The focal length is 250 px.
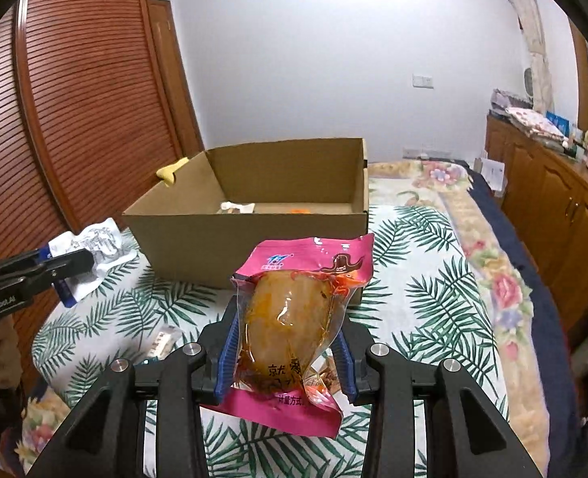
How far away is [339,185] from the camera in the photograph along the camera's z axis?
431 millimetres

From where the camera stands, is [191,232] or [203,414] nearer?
[203,414]

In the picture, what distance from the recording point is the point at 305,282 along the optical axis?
0.103 m

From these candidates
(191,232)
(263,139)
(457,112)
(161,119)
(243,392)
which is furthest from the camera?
(263,139)

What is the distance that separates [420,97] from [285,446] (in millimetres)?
2100

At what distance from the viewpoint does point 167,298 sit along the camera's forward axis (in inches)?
12.37

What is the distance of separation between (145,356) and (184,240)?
15.4cm

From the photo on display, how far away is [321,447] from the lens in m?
0.154

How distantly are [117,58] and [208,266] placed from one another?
3.580ft

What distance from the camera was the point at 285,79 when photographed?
5.501 ft

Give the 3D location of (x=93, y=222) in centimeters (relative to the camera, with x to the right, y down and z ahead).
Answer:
(-74.5, -6.3, 70.7)

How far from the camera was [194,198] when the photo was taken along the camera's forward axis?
419 mm

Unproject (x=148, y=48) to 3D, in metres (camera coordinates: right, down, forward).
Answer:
(-0.694, -0.928, 0.780)

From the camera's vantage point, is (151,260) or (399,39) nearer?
(151,260)

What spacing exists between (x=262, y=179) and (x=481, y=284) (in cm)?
63.4

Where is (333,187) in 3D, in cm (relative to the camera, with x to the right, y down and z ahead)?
(7.1, -9.2, 43.5)

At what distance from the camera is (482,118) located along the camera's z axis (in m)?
1.426

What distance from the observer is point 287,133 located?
1.980 meters

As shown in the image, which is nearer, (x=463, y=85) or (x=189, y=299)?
(x=189, y=299)

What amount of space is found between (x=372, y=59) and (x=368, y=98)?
0.331 metres

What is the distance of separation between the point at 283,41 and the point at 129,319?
201.8cm

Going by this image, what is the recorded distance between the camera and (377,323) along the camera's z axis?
0.813 feet

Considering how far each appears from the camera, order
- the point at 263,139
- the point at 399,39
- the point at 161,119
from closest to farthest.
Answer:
the point at 161,119, the point at 399,39, the point at 263,139
